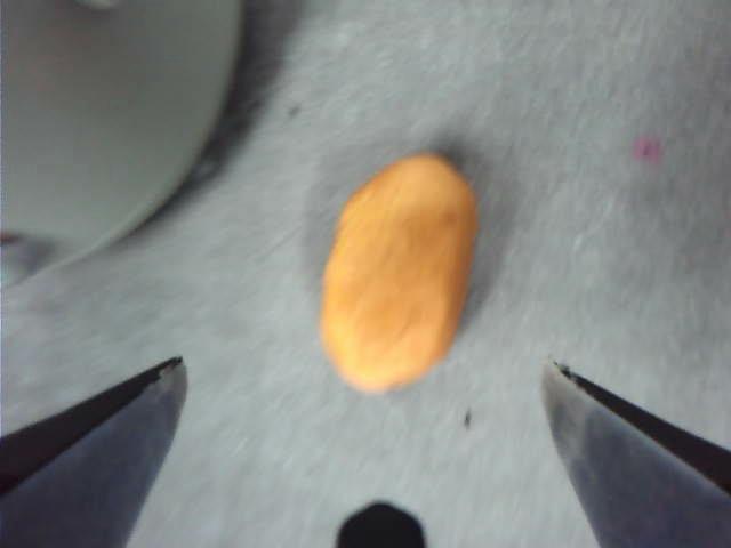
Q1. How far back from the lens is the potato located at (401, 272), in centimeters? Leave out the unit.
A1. 19

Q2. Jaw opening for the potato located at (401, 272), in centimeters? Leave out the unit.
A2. 6

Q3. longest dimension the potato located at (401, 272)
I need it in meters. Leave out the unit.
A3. 0.09

